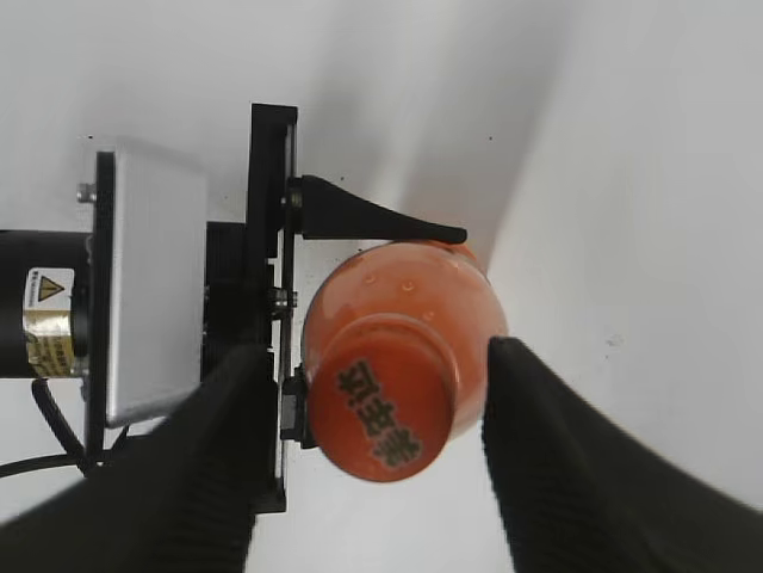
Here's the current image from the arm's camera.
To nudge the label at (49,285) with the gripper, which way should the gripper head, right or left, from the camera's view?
left
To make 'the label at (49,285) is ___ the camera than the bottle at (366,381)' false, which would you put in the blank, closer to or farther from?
closer to
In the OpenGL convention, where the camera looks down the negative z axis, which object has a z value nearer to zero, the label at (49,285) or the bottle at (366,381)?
the bottle
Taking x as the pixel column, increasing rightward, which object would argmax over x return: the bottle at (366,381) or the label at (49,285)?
the bottle
